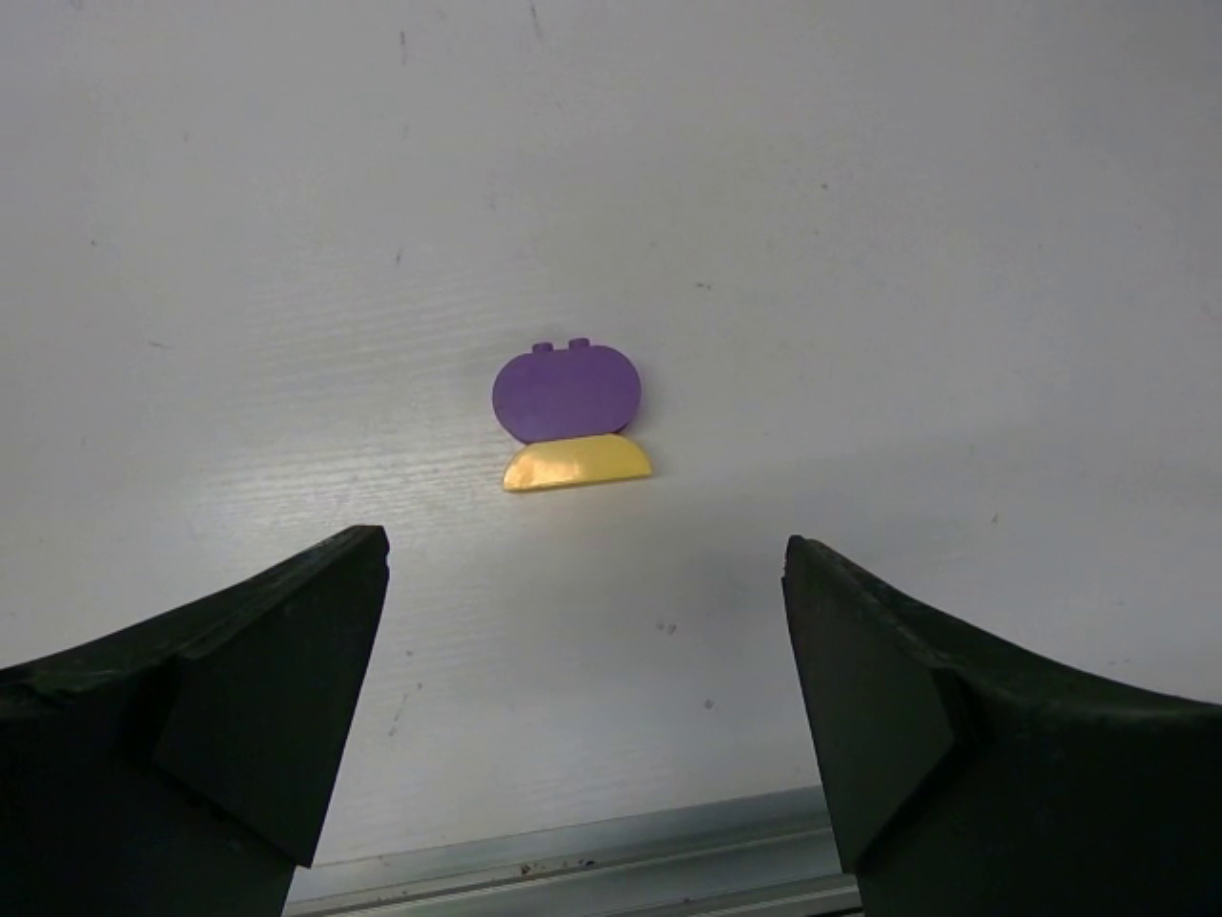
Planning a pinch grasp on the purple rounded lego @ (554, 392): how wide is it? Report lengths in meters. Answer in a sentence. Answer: The real width of the purple rounded lego @ (554, 392) is roughly 0.037 meters.
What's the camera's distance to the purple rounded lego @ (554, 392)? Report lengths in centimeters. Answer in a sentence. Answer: From the viewpoint of this photo, the purple rounded lego @ (554, 392) is 31.9 centimeters away.
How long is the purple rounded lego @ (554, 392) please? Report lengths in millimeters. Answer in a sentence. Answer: Measured end to end, the purple rounded lego @ (554, 392) is approximately 62 millimeters.
